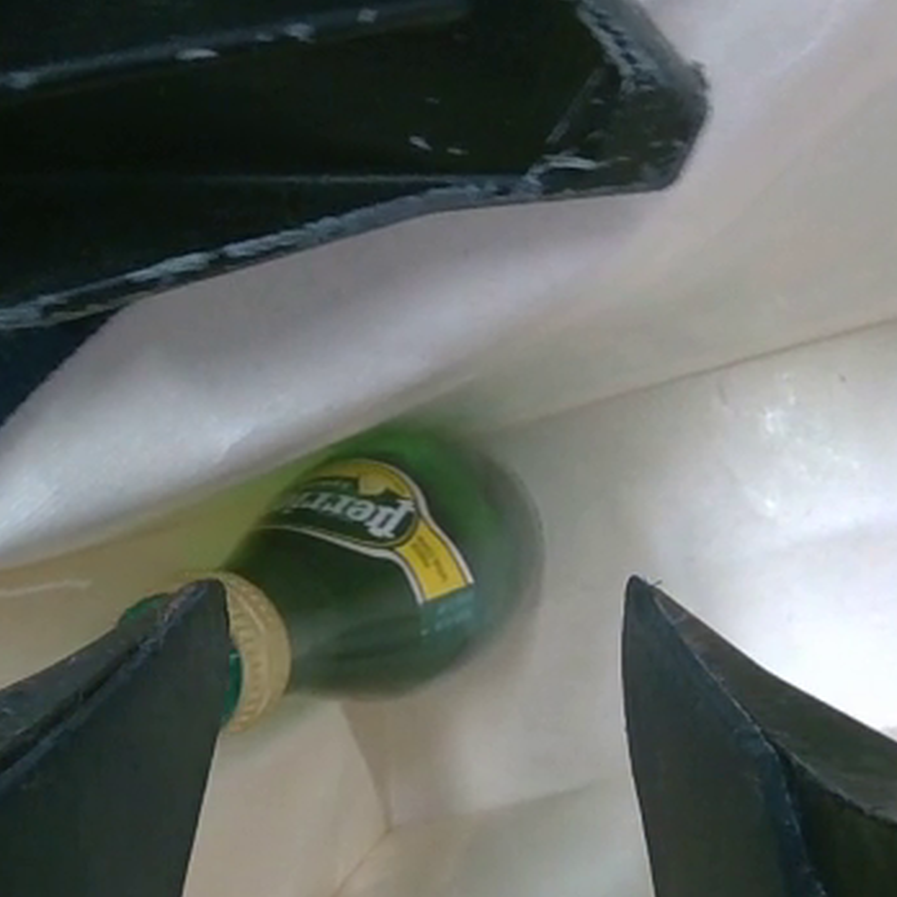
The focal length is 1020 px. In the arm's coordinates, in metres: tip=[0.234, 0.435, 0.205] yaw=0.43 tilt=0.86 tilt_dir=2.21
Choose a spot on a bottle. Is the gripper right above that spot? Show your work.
Bottle: pixel (393, 560)
Spot straight below the gripper: (581, 513)
Gap right in the picture ≈ -0.025 m
Gap up in the picture ≈ -0.002 m
Picture right, in the arm's axes = (cos(yaw), sin(yaw)) = (cos(0.43), sin(0.43)) = (0.909, 0.417)
Picture up, in the arm's axes = (-sin(yaw), cos(yaw)) = (-0.417, 0.909)
Move = gap right × picture right + gap up × picture up = -0.025 × (0.909, 0.417) + (-0.002) × (-0.417, 0.909) = (-0.022, -0.012) m
New position = tip + move = (0.234, 0.435) + (-0.022, -0.012) = (0.212, 0.423) m
Length of the move = √((-0.022)² + (-0.012)²) = 0.025 m
Lined up (within 0.02 m)? 0.025 ≥ 0.02, so no
